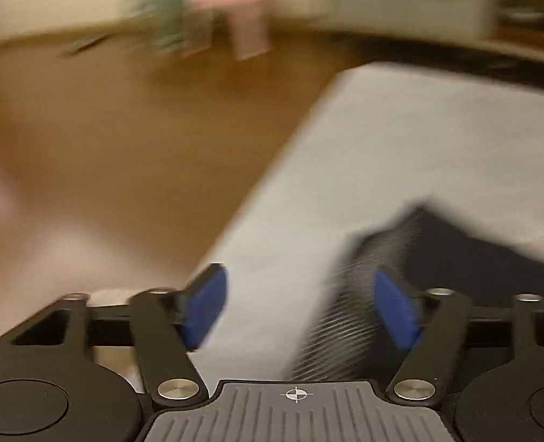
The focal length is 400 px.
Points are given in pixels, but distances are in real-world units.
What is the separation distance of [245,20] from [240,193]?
0.990 metres

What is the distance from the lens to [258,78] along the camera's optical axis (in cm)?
159.1

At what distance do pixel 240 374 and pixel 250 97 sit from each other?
1.400 metres

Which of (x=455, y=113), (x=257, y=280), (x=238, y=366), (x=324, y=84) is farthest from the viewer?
(x=324, y=84)

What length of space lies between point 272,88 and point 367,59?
42.5cm

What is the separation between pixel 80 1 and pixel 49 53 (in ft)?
1.460

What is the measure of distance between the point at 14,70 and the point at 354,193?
3038 mm

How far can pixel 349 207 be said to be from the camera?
25.9 cm

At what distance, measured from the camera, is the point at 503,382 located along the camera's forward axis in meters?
0.061

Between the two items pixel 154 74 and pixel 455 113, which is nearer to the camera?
pixel 455 113

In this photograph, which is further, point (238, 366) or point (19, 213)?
point (19, 213)

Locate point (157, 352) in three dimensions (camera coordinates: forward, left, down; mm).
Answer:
(77, 23, 27)

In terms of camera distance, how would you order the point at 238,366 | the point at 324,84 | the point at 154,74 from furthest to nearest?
the point at 154,74
the point at 324,84
the point at 238,366

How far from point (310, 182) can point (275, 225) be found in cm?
4.6

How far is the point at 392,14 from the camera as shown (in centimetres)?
128.3

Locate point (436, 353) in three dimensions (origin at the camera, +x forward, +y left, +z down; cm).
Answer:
(7.3, -3.2, 2.7)

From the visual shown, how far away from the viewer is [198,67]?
1.757m

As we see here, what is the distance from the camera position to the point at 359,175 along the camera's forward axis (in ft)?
0.918

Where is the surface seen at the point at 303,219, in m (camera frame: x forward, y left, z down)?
(0.257, -0.020, -0.001)

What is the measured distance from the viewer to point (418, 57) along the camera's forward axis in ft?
4.895

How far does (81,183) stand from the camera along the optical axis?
4.018 ft

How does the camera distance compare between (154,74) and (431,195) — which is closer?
(431,195)

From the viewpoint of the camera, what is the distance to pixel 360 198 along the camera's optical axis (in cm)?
26.3
